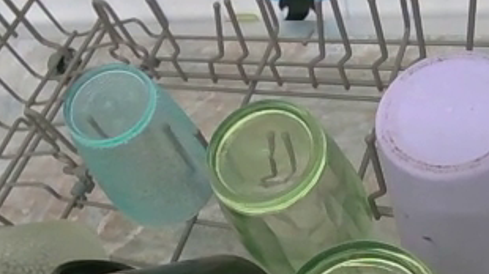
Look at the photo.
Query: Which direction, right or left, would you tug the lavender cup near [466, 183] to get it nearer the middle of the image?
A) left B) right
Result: A)
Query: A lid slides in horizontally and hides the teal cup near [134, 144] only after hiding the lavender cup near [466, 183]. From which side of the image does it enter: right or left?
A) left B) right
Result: B)
